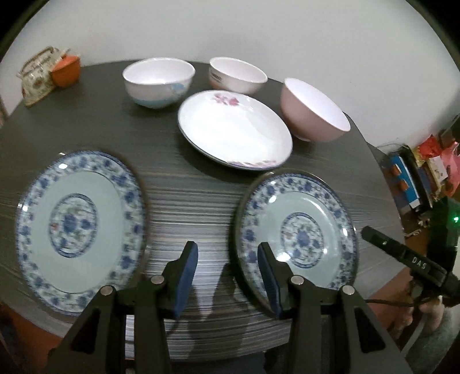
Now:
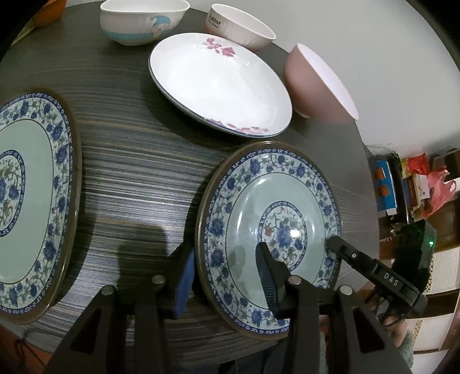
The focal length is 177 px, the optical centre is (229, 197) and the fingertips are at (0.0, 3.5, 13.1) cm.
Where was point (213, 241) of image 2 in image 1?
[248, 245]
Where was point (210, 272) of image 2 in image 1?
[248, 266]
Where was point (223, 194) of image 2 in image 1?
[250, 212]
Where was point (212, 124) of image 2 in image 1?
[233, 166]
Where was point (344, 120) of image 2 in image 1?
[337, 135]
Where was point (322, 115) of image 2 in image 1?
[319, 137]
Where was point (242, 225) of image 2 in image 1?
[268, 233]
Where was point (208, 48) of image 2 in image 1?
[217, 102]
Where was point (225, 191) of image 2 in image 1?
[252, 210]
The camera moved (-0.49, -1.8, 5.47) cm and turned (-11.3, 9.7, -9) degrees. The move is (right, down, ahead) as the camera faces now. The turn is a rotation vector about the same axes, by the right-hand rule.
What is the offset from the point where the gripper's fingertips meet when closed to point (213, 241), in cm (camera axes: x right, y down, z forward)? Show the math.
Match in image 1: (248, 245)
Lens distortion: small
With the camera's turn undone = (248, 245) rotated by (11.3, -9.7, 9) degrees = (213, 209)
Shift in y = 209 - 241 = -32 px
Pixels from centre = 209 - 197 = 12 px
Depth = (focal length * move down - pixels from centre * move ahead) / shift = (177 * (-1.8) - 12 * 5.47) / (-32) = (-318.6 - 65.64) / (-32) = -384.24 / (-32) = 12.0 cm
Right of the camera = (x - centre x) * depth / focal length = (213 - 229) * 12.0 / 177 = -1.1 cm
Down from the camera = (y - centre y) * depth / focal length = (241 - 197) * 12.0 / 177 = 3.0 cm
Offset = (right, down, depth) - fingertips = (-1.1, 3.0, 12.0) - (0.0, 3.5, 13.1) = (-1.1, -0.5, -1.1) cm
Between the fingers? yes
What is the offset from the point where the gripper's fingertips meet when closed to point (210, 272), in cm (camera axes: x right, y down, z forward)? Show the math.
Match in image 1: (248, 266)
Lens distortion: small
With the camera's turn undone = (248, 266) rotated by (11.3, -9.7, 9) degrees = (210, 228)
Shift in y = 228 - 272 = -44 px
Pixels from centre = 228 - 197 = 31 px
Depth = (focal length * move down - pixels from centre * move ahead) / shift = (177 * (-1.8) - 31 * 5.47) / (-44) = (-318.6 - 169.57) / (-44) = -488.17 / (-44) = 11.1 cm
Right of the camera ≈ -1.2 cm
Down from the camera ≈ 5.0 cm
Offset = (right, down, depth) - fingertips = (-1.2, 5.0, 11.1) - (0.0, 3.5, 13.1) = (-1.2, 1.5, -2.0) cm
Between the fingers? maybe
